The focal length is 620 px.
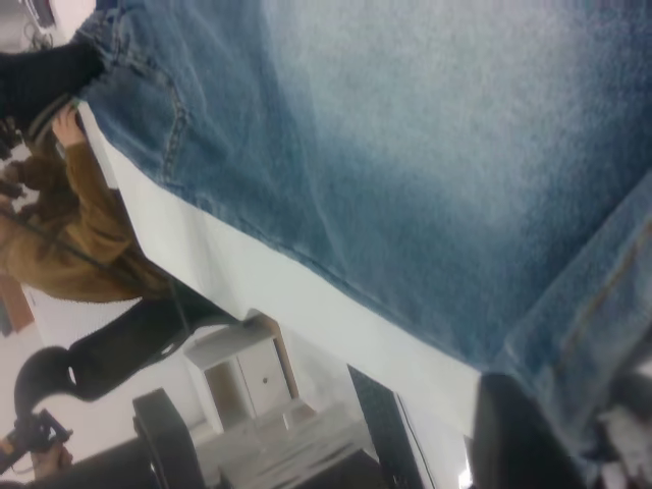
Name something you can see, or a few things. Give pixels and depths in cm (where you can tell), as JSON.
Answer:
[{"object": "low cabinet", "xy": [245, 378]}, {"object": "leg", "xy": [428, 153], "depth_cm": 20.0}]

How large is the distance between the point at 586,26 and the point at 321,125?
0.450 feet

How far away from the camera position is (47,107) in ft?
1.635

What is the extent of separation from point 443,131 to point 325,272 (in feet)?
0.409

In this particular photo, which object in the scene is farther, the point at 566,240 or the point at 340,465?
the point at 340,465

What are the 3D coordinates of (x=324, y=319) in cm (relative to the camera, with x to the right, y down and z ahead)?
(0.2, 4.0, 36.1)

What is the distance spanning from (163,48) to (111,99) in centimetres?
8.7

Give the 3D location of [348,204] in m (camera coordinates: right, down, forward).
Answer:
(0.012, -0.020, 0.261)

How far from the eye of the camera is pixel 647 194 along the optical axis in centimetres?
13.5

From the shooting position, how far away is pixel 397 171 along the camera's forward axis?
22.0cm

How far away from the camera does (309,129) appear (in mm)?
274

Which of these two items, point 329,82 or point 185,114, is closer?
point 329,82

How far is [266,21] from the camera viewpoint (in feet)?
0.910

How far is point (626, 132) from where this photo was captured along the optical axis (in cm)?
13.7

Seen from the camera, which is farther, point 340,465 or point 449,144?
point 340,465

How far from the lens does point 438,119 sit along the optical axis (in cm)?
19.1

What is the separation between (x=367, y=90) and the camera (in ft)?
0.729

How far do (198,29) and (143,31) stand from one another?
0.104 metres
